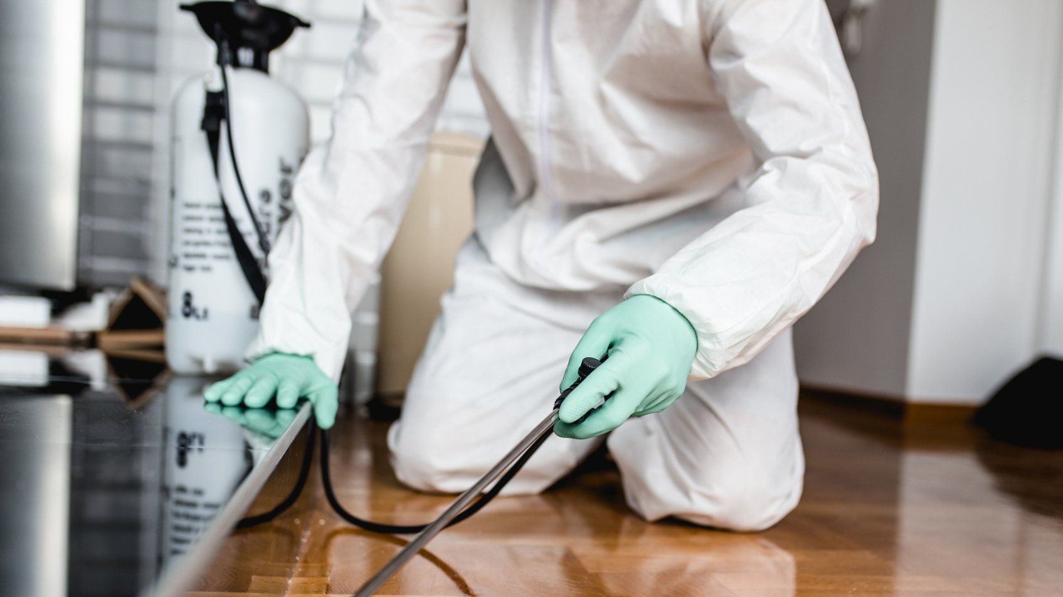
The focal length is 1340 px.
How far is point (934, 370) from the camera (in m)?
2.937
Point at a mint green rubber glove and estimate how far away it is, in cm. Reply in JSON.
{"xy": [628, 367], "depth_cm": 106.7}
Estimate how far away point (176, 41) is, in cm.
286.3
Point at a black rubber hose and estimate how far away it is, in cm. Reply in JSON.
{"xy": [355, 517], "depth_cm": 126.1}
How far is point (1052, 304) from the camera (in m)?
2.889
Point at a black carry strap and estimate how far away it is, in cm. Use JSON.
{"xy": [232, 226], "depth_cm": 158.5}
